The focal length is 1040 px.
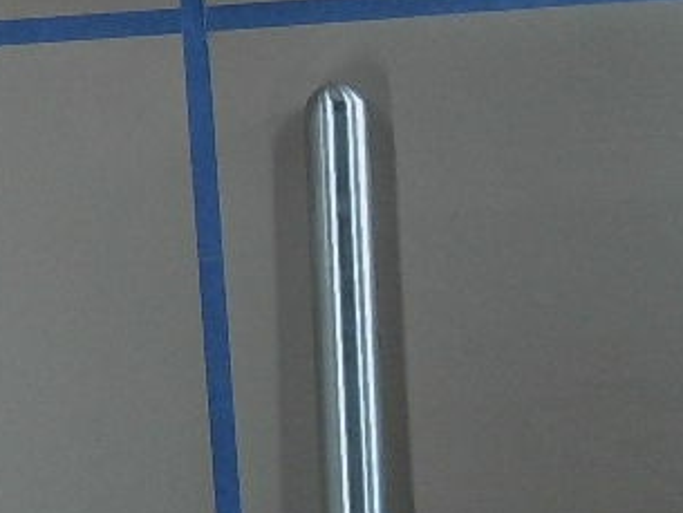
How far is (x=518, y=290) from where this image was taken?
41.7 centimetres

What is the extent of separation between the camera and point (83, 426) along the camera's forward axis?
15.60 inches

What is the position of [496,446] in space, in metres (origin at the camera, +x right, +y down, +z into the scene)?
(0.059, 0.074, 0.418)

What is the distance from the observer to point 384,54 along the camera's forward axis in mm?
407

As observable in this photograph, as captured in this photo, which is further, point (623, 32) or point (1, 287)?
point (623, 32)

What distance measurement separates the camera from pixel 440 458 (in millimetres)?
416

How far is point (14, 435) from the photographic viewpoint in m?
0.39

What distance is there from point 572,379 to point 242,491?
0.14 m

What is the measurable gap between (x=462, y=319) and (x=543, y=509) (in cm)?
8.0

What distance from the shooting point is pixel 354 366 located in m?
0.39

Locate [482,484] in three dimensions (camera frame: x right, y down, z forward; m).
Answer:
(0.054, 0.089, 0.418)

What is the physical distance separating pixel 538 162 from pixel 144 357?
17.0 cm

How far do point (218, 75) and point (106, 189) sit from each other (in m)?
0.06

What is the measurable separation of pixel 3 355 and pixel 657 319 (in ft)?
0.83

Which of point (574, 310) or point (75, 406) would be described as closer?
point (75, 406)

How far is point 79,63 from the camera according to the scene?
39.1 centimetres

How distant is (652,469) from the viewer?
0.43 meters

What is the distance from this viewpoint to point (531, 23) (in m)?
0.41

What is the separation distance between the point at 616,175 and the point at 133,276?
19.1 cm

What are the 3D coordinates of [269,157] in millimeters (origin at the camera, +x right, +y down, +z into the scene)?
(-28, -38, 402)

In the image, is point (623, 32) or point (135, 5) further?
point (623, 32)
